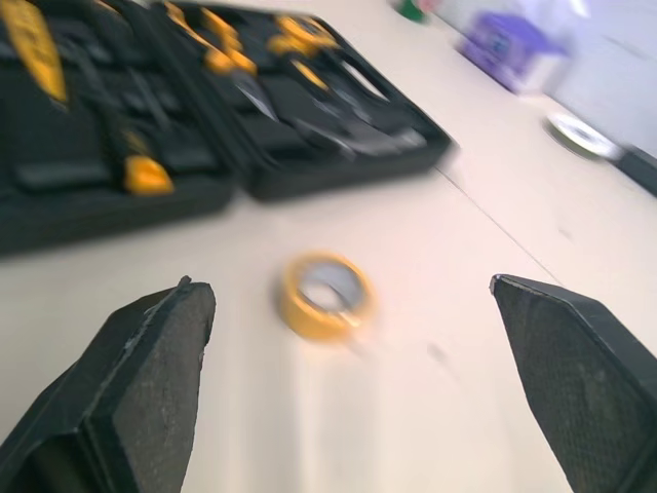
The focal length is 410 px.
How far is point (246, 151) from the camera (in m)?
0.244
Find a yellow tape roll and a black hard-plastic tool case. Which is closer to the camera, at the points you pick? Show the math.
Yellow tape roll: pixel (320, 317), depth ≈ 19.7 cm
Black hard-plastic tool case: pixel (218, 146), depth ≈ 24.3 cm
Compare the depths: 19.7 < 24.3
Closer: yellow tape roll
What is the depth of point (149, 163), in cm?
21.2
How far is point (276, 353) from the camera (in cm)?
19.0
